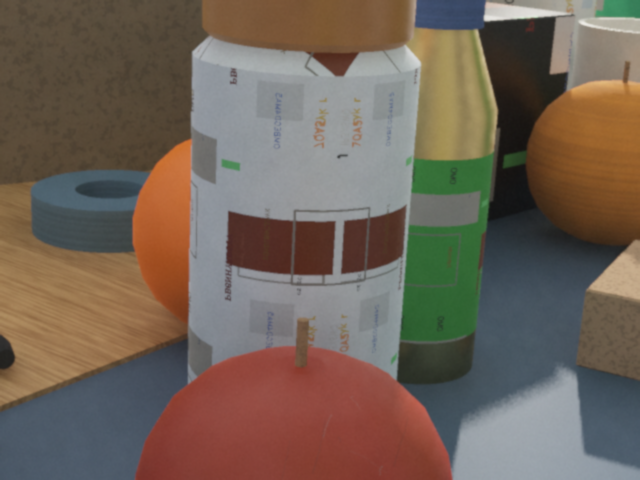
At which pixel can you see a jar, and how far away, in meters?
(301, 177), 0.274 meters

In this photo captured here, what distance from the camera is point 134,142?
61.2cm

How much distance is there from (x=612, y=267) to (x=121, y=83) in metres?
0.30

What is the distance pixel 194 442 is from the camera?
219mm

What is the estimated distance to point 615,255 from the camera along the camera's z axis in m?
0.52

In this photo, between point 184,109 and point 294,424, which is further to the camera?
point 184,109

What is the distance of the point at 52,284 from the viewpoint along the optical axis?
444mm

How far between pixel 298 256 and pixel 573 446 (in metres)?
0.12

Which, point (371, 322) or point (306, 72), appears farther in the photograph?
point (371, 322)

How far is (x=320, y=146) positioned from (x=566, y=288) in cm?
23.4

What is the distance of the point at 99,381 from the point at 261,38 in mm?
148

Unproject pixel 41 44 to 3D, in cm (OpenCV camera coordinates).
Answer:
(-14.3, -10.0, 56.9)

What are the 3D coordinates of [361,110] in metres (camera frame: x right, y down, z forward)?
(0.010, -0.032, 0.272)

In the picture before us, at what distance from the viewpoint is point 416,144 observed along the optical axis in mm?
352

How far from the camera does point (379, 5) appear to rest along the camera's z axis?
269 millimetres

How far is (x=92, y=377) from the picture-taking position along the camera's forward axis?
36.9cm

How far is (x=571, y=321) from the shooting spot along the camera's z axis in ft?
1.44

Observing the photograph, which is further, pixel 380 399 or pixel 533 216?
pixel 533 216
